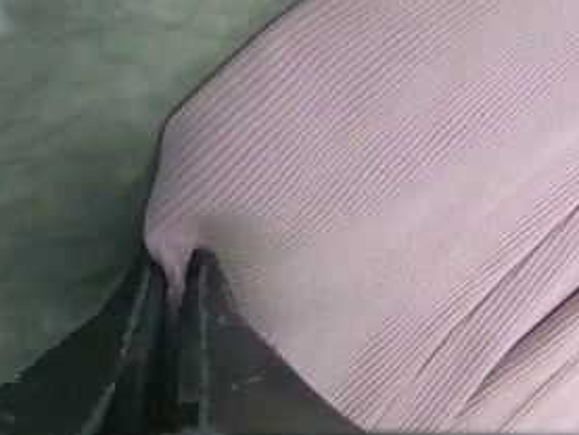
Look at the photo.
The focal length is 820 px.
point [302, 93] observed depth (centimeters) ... 14.8
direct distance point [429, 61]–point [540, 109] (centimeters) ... 3.5
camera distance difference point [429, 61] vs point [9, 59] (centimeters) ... 3.9
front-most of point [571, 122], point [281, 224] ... point [281, 224]
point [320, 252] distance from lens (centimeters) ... 16.5
